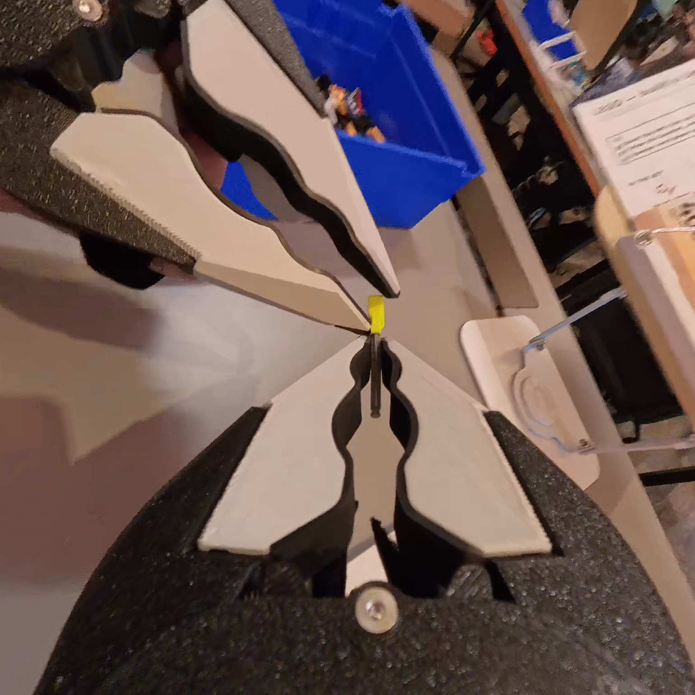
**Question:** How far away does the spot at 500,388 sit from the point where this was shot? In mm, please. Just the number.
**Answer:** 391

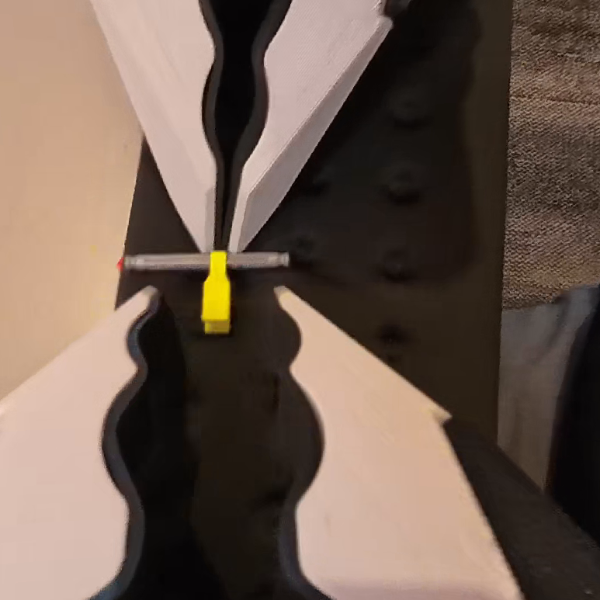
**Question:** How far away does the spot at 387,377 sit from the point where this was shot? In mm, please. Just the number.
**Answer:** 106

